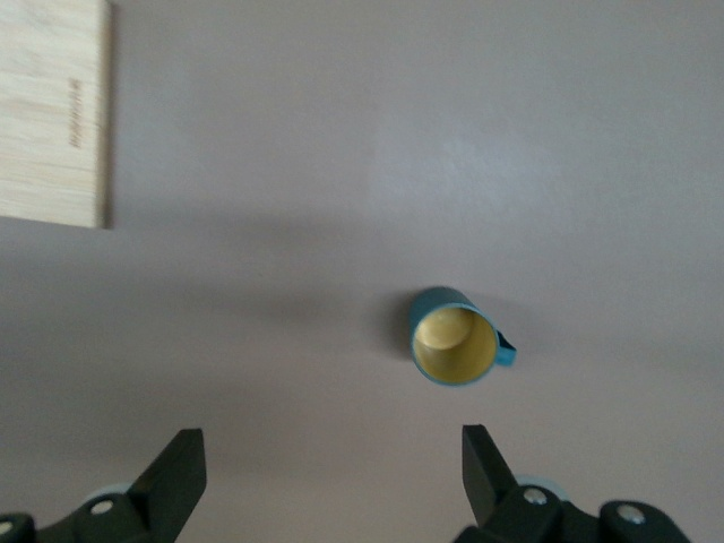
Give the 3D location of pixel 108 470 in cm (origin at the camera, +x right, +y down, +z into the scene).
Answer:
(-32.8, 25.1, 55.4)

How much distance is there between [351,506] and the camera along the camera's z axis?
55.1 cm

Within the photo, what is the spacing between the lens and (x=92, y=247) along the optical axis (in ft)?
1.66

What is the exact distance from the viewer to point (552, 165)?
18.57 inches

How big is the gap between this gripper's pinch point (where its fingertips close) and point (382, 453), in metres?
0.41

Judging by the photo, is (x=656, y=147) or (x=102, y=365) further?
(x=102, y=365)

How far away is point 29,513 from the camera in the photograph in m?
0.56

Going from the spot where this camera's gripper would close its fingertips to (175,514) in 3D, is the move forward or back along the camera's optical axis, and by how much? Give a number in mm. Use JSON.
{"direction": "back", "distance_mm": 39}

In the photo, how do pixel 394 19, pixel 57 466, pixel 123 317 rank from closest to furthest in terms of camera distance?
1. pixel 394 19
2. pixel 123 317
3. pixel 57 466

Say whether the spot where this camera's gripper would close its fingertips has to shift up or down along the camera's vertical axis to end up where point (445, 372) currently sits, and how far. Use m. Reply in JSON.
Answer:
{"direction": "down", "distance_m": 0.042}

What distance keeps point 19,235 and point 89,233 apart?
8.4 cm

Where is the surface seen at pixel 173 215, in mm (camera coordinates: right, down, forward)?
(-217, -66, 496)

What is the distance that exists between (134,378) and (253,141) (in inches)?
12.61

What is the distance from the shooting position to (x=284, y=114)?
473mm

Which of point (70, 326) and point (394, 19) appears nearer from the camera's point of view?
point (394, 19)

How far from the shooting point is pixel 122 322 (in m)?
0.52

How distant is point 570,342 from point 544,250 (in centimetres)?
11.3

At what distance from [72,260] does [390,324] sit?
38.0 centimetres

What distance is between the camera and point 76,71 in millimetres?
460

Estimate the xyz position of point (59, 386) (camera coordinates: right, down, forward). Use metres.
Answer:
(-0.378, 0.140, 0.536)

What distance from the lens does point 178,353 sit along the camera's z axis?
0.52 meters

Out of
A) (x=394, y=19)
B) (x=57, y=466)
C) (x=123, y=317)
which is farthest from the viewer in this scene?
(x=57, y=466)

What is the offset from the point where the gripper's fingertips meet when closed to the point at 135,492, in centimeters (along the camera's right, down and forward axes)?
(-5.0, -0.2, -4.9)

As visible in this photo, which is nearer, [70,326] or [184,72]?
[184,72]

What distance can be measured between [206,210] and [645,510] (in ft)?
1.58

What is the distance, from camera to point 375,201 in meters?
0.49

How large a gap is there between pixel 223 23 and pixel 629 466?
2.270ft
